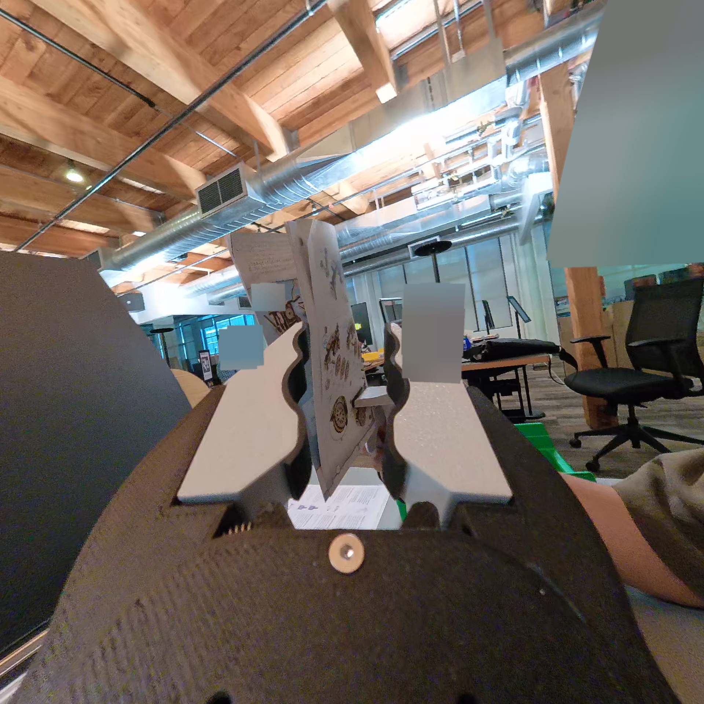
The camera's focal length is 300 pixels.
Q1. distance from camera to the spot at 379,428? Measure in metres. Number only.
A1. 0.303

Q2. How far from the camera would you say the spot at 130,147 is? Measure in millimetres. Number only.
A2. 2938

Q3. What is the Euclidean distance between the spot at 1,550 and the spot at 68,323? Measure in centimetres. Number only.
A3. 25.2

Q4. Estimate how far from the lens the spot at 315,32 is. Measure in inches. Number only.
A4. 90.4

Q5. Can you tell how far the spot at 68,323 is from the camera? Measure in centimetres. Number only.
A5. 36.8

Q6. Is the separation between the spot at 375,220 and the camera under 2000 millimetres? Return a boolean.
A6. false

